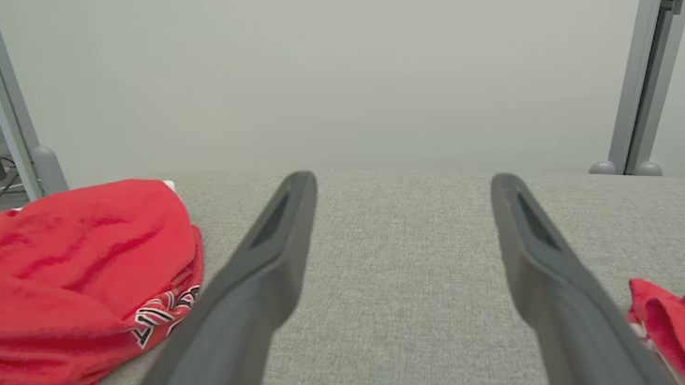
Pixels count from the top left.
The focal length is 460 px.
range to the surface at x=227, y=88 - 75 cm
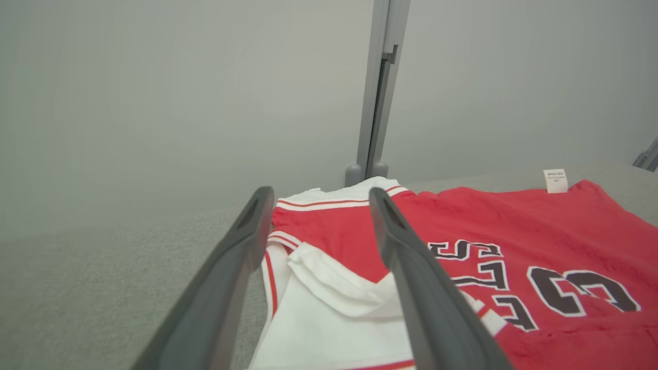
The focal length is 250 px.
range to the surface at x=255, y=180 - 56 cm
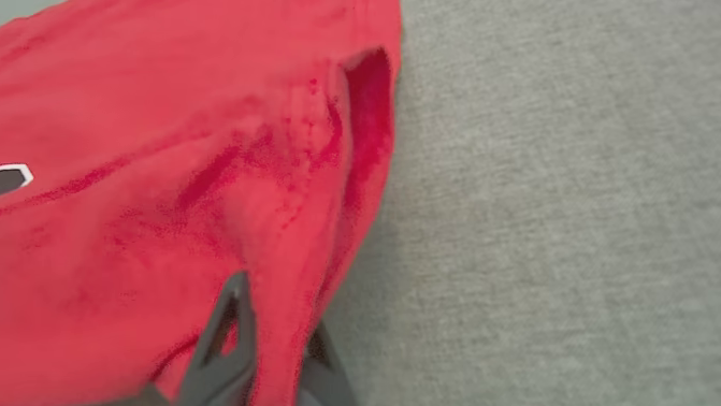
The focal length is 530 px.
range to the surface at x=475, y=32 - 19 cm
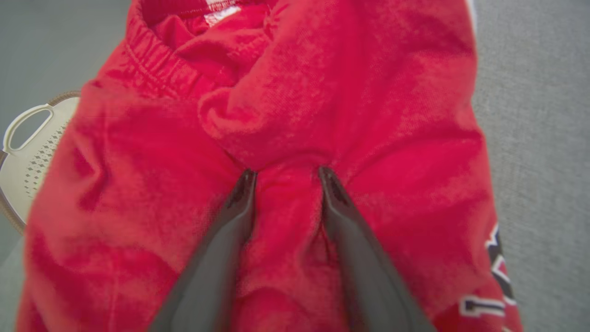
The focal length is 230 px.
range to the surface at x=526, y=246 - 8 cm
